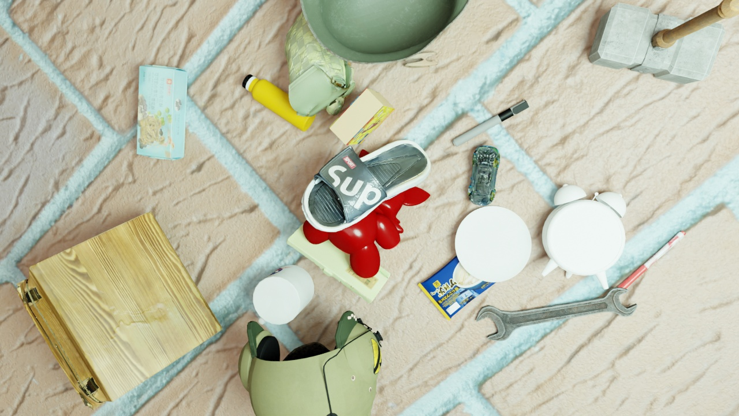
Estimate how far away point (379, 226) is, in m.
0.877
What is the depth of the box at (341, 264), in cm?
97.4
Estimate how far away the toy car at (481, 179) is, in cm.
93.2
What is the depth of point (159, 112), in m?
1.000
